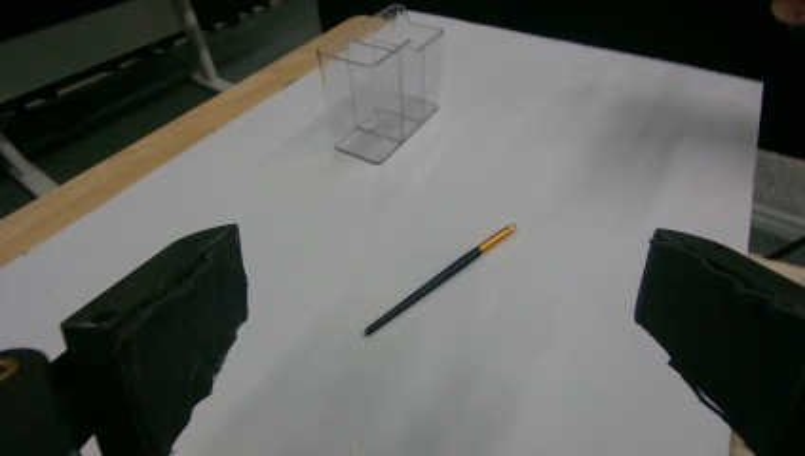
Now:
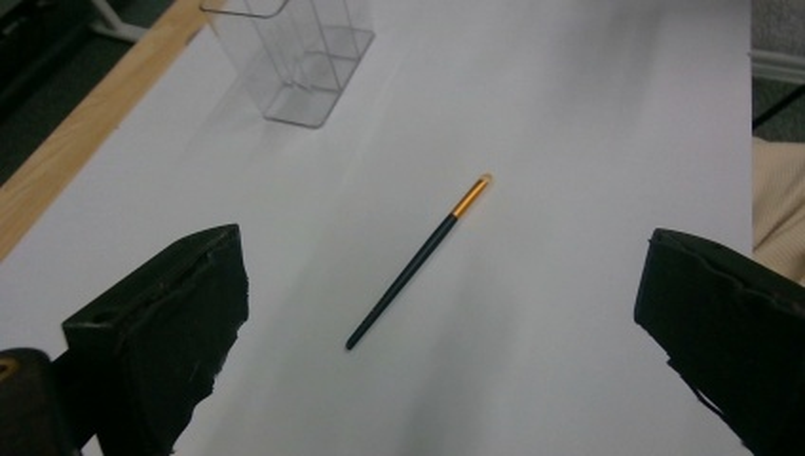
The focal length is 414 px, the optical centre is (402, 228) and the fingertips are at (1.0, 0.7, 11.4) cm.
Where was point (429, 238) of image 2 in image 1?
[455, 262]
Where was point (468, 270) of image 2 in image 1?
[484, 293]
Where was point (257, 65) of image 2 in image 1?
[340, 109]
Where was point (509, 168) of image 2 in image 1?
[534, 223]
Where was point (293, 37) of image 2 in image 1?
[375, 94]
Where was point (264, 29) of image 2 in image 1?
[356, 83]
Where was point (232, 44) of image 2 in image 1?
[330, 85]
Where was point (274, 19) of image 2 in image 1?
[369, 72]
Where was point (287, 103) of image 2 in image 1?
[357, 141]
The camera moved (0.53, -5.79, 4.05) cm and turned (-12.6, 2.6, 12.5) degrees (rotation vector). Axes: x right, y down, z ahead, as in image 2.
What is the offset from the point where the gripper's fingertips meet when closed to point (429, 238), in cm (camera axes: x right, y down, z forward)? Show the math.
Match in image 1: (455, 262)
Lens distortion: small
With the camera's turn undone = (455, 262) rotated by (12.6, -2.6, -12.5) degrees = (433, 161)
Shift in y = 161 − 238 = -77 px
Pixels from centre = 161 − 228 = -67 px
Depth = (focal length × move down − pixels from centre × move ahead) ÷ shift = (414 × (-5.79) − (-67) × 4.05) ÷ (-77) = (-2397.06 − (-271.35)) ÷ (-77) = -2125.71 ÷ (-77) = 27.6 cm
Right of the camera = (x − centre x) × depth ÷ focal length = (429 − 402) × 27.6 ÷ 414 = 1.8 cm
Down from the camera = (y − centre y) × depth ÷ focal length = (238 − 228) × 27.6 ÷ 414 = 0.7 cm
Offset = (right, down, depth) − fingertips = (1.8, 0.7, 27.6) − (1.0, 0.7, 11.4) = (0.8, 0.0, 16.2) cm
Between the fingers? no
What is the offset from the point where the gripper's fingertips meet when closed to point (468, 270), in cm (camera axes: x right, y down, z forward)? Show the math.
Match in image 1: (484, 293)
Lens distortion: small
With the camera's turn undone = (484, 293) rotated by (12.6, -2.6, -12.5) degrees = (466, 185)
Shift in y = 185 − 270 = -85 px
Pixels from centre = 185 − 228 = -43 px
Depth = (focal length × move down − pixels from centre × move ahead) ÷ shift = (414 × (-5.79) − (-43) × 4.05) ÷ (-85) = (-2397.06 − (-174.15)) ÷ (-85) = -2222.91 ÷ (-85) = 26.2 cm
Right of the camera = (x − centre x) × depth ÷ focal length = (468 − 402) × 26.2 ÷ 414 = 4.2 cm
Down from the camera = (y − centre y) × depth ÷ focal length = (270 − 228) × 26.2 ÷ 414 = 2.7 cm
Offset = (right, down, depth) − fingertips = (4.2, 2.7, 26.2) − (1.0, 0.7, 11.4) = (3.2, 2.0, 14.8) cm
Between the fingers? no
